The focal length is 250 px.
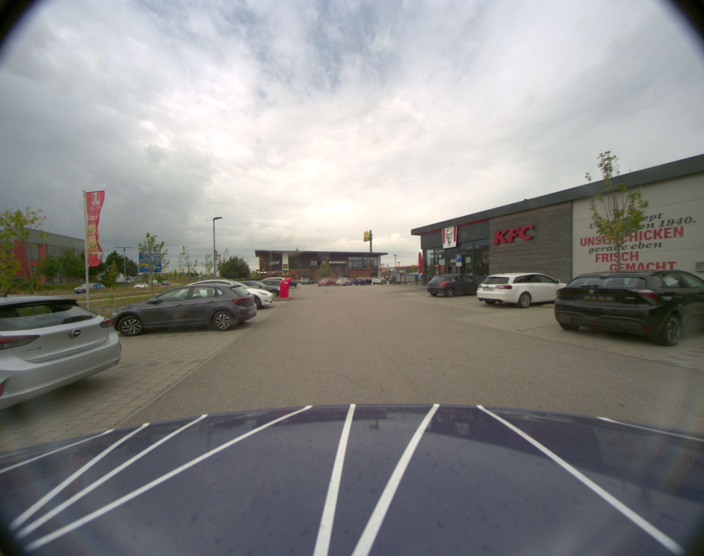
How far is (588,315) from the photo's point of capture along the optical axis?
5.45 m

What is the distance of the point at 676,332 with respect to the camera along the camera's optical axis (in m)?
4.76

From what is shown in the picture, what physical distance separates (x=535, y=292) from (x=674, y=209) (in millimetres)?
7211

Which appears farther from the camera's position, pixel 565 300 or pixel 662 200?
pixel 662 200

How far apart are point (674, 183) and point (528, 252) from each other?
6654mm

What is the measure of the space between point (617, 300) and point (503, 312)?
5.34m

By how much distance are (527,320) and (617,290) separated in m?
3.30

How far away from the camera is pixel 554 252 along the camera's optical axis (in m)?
15.0

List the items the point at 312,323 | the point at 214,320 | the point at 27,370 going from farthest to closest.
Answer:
the point at 312,323
the point at 214,320
the point at 27,370

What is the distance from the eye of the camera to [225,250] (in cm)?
3638

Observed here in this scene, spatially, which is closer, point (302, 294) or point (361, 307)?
point (361, 307)

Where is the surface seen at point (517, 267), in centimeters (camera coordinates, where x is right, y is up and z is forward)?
(1139, 94, 1722)

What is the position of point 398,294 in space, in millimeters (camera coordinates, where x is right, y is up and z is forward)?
(3612, -1130, 19755)

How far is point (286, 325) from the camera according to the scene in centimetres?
878

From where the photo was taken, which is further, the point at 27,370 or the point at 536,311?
the point at 536,311

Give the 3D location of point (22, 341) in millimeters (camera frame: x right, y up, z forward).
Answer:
(-3882, -707, 2896)

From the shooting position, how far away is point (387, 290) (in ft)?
83.9

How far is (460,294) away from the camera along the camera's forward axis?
15782mm

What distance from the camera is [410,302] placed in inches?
573

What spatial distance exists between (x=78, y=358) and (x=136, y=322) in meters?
4.49

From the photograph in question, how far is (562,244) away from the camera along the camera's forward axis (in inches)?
577

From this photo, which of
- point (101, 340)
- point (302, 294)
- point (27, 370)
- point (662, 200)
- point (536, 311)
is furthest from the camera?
point (302, 294)

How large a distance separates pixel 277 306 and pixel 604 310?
13572 mm
